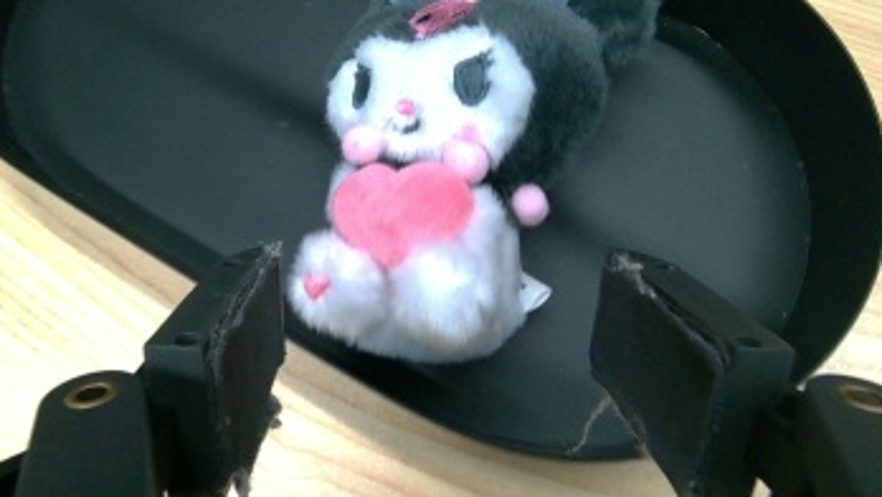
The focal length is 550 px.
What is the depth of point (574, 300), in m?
0.160
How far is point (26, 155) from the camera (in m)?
0.195
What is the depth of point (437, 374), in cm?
15.8
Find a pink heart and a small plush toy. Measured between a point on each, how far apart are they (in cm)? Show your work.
Pink heart: pixel (401, 209), depth ~ 12.1 cm
Small plush toy: pixel (487, 44), depth ~ 12.7 cm
Offset in the image plane ~ 4.3 cm
Depth offset = 12.7 - 12.1 = 0.6 cm
Distance = sqrt(offset in the image plane**2 + depth offset**2) = sqrt(4.3**2 + 0.6**2) = 4.3 cm
